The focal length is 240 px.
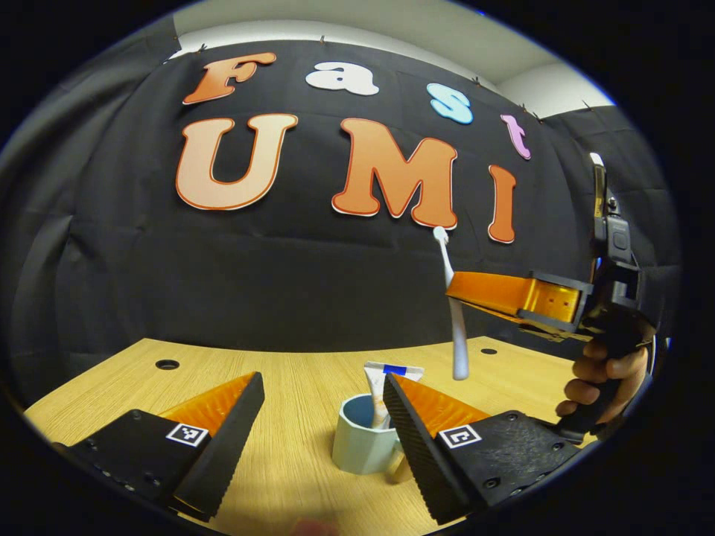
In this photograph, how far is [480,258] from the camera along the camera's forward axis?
28.34 inches

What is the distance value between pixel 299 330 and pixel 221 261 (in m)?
0.281

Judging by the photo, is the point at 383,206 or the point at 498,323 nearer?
the point at 383,206

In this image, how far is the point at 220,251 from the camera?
501mm

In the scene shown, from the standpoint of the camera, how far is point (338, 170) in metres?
0.551

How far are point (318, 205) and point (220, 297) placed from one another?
35.5cm

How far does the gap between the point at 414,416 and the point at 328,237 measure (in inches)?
20.19

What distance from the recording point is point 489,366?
0.525m

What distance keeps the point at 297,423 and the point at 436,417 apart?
303 mm

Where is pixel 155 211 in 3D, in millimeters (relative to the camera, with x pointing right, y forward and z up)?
(-515, 436, 177)

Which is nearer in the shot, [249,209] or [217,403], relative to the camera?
[217,403]

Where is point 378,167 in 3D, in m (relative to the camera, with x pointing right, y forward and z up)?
(0.064, 0.574, 0.296)

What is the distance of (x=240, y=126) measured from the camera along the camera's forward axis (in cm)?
47.0

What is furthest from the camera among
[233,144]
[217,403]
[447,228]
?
[447,228]

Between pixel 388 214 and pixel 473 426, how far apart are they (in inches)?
22.92

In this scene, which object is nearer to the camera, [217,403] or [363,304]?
[217,403]

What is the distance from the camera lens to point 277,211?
52.3 cm

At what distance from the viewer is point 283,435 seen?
24.6cm

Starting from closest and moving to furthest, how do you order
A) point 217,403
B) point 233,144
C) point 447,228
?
point 217,403, point 233,144, point 447,228

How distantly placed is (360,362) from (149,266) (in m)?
0.626

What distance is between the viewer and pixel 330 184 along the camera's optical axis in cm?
54.9

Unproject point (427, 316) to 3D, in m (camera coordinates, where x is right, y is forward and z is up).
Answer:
(0.216, 0.687, -0.162)

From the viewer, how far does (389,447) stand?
0.592 ft
